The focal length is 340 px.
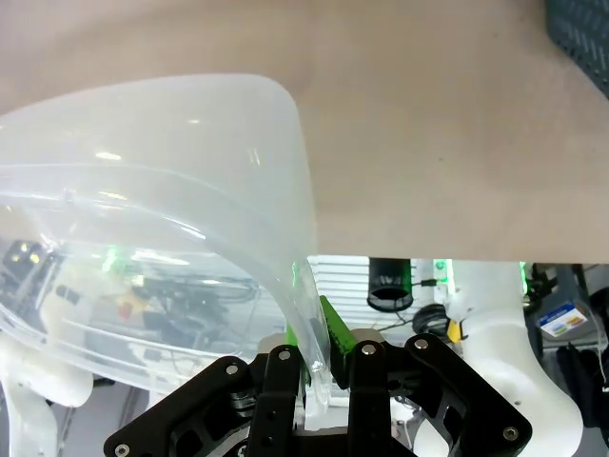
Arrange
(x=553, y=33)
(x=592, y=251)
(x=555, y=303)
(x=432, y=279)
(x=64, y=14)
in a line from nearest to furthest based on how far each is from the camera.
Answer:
1. (x=553, y=33)
2. (x=64, y=14)
3. (x=592, y=251)
4. (x=432, y=279)
5. (x=555, y=303)

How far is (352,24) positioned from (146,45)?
17.6 cm

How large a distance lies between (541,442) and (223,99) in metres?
0.54

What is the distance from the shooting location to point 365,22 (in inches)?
8.64

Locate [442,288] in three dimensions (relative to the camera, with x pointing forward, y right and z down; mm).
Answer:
(566, 240, 91)

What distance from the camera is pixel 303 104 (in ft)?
0.92

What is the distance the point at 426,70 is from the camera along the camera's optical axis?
9.44 inches

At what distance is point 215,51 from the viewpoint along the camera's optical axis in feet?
0.82

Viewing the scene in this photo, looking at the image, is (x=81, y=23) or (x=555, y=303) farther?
(x=555, y=303)

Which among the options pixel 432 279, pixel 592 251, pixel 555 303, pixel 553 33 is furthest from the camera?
pixel 555 303

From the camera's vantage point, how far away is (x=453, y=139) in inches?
11.10

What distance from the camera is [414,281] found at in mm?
592

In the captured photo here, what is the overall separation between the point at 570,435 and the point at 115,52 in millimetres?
686

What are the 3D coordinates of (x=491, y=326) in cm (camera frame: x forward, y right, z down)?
(43.9, 27.0, 13.0)

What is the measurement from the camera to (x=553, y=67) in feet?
0.68

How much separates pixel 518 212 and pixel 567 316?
1333 mm

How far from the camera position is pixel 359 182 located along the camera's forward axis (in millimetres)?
336

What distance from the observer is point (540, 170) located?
0.28m

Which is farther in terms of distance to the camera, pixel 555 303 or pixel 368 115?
pixel 555 303

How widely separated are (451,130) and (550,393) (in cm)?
37.6

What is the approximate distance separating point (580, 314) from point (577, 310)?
55 mm

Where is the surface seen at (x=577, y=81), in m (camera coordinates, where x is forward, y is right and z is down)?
(0.209, 0.234, -0.133)

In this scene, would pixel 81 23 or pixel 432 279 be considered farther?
pixel 432 279
